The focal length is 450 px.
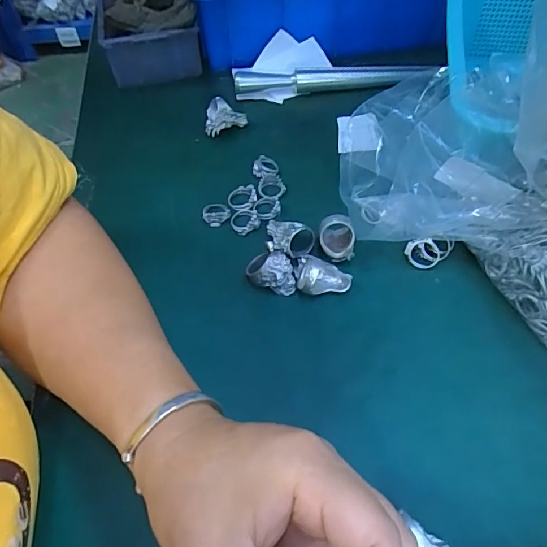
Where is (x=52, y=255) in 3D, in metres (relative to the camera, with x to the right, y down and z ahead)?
(-0.121, -0.010, 0.248)

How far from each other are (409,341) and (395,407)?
0.155ft

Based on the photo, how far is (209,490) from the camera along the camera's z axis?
0.164 m

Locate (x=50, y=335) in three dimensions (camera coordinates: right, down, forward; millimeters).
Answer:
(-112, 31, 227)

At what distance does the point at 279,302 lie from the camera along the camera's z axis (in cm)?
31.7

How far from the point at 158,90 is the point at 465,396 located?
41.1 centimetres

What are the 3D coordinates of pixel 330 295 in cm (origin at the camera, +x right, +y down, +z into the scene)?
(4.0, 1.6, 31.7)

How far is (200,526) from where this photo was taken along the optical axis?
0.163m

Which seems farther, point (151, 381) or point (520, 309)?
point (520, 309)

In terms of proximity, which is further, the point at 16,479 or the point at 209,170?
the point at 209,170

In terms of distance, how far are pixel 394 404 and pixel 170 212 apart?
0.222 metres

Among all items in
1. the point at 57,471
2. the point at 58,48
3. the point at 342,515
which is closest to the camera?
the point at 342,515

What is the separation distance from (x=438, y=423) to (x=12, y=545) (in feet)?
0.717

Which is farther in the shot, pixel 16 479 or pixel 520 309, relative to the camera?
pixel 520 309

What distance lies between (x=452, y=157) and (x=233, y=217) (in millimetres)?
166

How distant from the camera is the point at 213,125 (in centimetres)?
40.7

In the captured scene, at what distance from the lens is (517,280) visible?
0.287 metres

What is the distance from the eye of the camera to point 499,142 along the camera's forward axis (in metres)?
0.307

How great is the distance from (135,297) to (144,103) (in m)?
0.281

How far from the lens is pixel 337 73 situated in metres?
0.442

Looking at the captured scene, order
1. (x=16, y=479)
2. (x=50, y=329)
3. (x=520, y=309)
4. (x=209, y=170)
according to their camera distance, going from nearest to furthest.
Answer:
(x=16, y=479) < (x=50, y=329) < (x=520, y=309) < (x=209, y=170)

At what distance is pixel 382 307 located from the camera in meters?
0.311

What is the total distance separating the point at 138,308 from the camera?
0.827 ft
